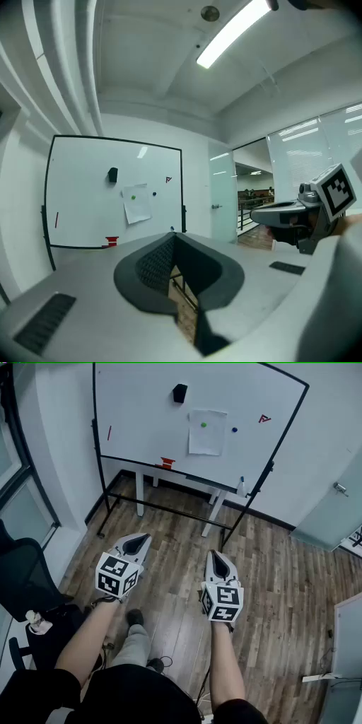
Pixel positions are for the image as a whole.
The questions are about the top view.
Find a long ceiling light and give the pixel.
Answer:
[232,32]

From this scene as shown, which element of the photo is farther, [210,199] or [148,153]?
[210,199]

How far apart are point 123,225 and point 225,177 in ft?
7.678

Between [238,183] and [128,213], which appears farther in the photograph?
[238,183]

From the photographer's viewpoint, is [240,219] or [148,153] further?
[240,219]

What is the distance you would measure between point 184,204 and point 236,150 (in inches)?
85.73

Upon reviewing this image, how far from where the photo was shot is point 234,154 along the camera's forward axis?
2.817 metres

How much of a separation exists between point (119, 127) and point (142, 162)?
1155 millimetres

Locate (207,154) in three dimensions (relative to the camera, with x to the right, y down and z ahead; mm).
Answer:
(583, -581, 2273)

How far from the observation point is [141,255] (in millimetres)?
61

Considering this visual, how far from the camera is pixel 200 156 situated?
7.090ft

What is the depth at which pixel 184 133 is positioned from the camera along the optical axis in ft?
6.797

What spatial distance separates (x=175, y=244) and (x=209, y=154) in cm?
239.2

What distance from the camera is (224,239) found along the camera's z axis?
222.9cm

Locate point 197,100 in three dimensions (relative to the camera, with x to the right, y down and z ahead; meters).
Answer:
(0.432, -2.085, 2.384)

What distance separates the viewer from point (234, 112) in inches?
97.73

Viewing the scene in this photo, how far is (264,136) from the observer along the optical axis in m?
1.945

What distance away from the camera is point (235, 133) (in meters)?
2.616
